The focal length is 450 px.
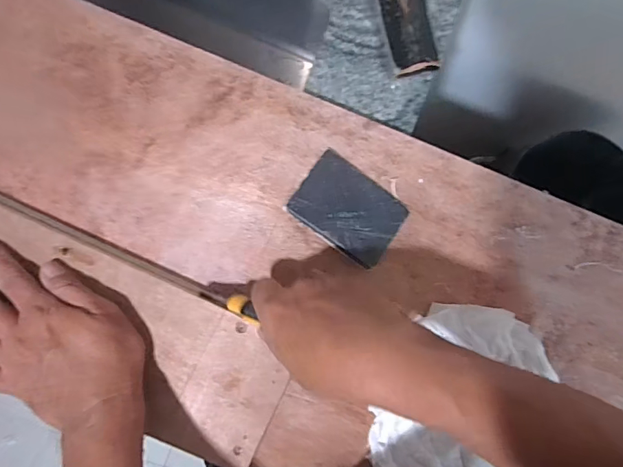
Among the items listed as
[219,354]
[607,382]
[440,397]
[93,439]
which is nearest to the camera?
[440,397]

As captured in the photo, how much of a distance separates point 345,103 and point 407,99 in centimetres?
6.0

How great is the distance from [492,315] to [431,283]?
0.062m

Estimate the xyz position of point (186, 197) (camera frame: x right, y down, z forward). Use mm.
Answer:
(-110, -31, 404)

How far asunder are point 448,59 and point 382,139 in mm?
618

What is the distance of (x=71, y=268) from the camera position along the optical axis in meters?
0.372

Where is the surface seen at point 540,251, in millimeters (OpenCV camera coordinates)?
(217, 17, 417)

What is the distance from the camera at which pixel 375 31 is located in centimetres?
43.7

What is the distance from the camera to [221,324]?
37.9 centimetres

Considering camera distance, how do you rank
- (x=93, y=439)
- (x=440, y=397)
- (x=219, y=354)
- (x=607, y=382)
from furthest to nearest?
1. (x=607, y=382)
2. (x=219, y=354)
3. (x=93, y=439)
4. (x=440, y=397)

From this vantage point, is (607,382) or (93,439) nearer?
(93,439)

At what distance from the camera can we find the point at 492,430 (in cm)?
25.0

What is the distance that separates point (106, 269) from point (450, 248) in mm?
297

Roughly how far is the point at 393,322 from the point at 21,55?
38.1 cm

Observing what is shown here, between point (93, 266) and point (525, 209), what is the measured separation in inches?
15.12

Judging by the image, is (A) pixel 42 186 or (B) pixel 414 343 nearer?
(B) pixel 414 343

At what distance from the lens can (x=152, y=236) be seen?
0.400 m

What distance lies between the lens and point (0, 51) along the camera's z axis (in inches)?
15.80

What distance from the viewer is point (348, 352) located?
10.67 inches

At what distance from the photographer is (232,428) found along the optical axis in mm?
374

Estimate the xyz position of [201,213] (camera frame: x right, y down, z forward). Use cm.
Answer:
(-9.7, -1.8, 40.4)

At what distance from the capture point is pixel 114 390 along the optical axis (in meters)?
0.331

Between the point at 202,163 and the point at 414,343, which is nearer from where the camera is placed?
the point at 414,343
